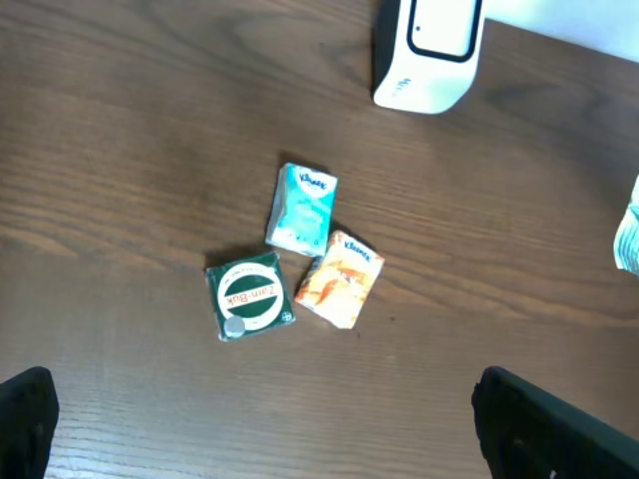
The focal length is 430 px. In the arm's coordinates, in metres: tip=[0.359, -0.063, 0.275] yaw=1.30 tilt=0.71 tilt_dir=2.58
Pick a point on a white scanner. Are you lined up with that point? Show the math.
White scanner: pixel (427, 31)
Spot straight below the gripper: (177, 351)
Offset right in the picture ≈ 0.207 m
Offset up in the picture ≈ 0.292 m
Picture right, in the arm's axes = (cos(yaw), sin(yaw)) = (cos(1.30), sin(1.30)) = (0.267, 0.964)
Picture up, in the arm's axes = (-sin(yaw), cos(yaw)) = (-0.964, 0.267)
Move = offset right × picture right + offset up × picture up = 0.207 × (0.267, 0.964) + 0.292 × (-0.964, 0.267) = (-0.226, 0.278) m
New position = tip + move = (0.359, -0.063) + (-0.226, 0.278) = (0.133, 0.215) m
Length of the move = √((-0.226)² + 0.278²) = 0.358 m
Lined up (within 0.02 m)? 0.358 ≥ 0.02, so no
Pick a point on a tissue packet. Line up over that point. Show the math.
Tissue packet: pixel (301, 214)
Spot straight below the gripper: (177, 351)
Offset right in the picture ≈ 0.096 m
Offset up in the picture ≈ 0.116 m
Picture right, in the arm's axes = (cos(yaw), sin(yaw)) = (cos(1.30), sin(1.30)) = (0.267, 0.964)
Picture up, in the arm's axes = (-sin(yaw), cos(yaw)) = (-0.964, 0.267)
Move = offset right × picture right + offset up × picture up = 0.096 × (0.267, 0.964) + 0.116 × (-0.964, 0.267) = (-0.086, 0.124) m
New position = tip + move = (0.359, -0.063) + (-0.086, 0.124) = (0.273, 0.061) m
Length of the move = √((-0.086)² + 0.124²) = 0.151 m
Lined up before the move (within 0.02 m)? 0.151 ≥ 0.02, so no
